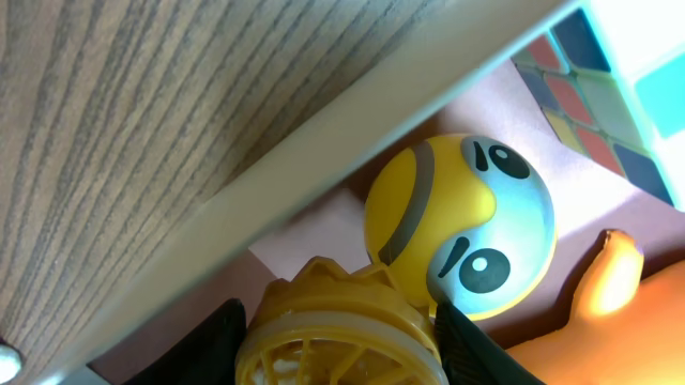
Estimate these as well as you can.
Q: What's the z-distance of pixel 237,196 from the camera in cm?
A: 12.6
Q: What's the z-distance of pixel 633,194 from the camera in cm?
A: 13.5
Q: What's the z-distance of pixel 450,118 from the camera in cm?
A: 12.9
